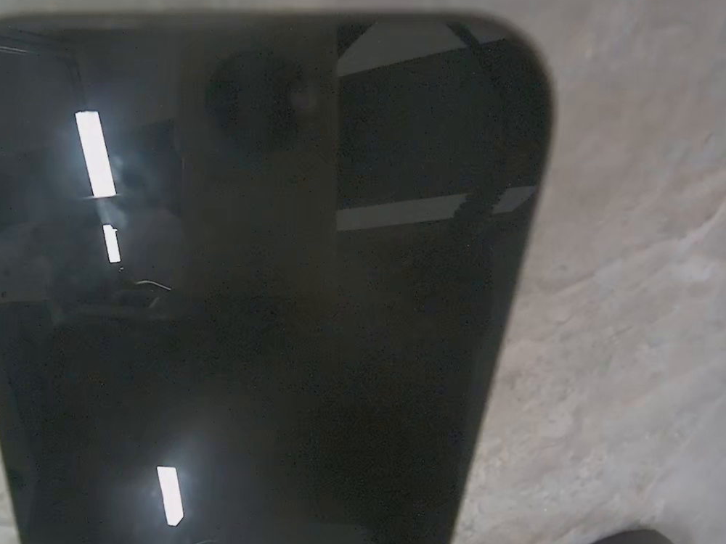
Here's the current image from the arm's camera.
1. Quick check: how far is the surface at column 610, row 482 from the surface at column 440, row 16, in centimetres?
15 centimetres.
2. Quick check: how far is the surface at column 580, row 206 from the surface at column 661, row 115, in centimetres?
2 centimetres.
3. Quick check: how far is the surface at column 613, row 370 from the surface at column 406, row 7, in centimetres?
11 centimetres.
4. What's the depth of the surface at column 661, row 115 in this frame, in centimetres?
13 centimetres.
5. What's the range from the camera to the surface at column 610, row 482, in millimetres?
180 millimetres.
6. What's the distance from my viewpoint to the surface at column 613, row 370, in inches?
6 inches.
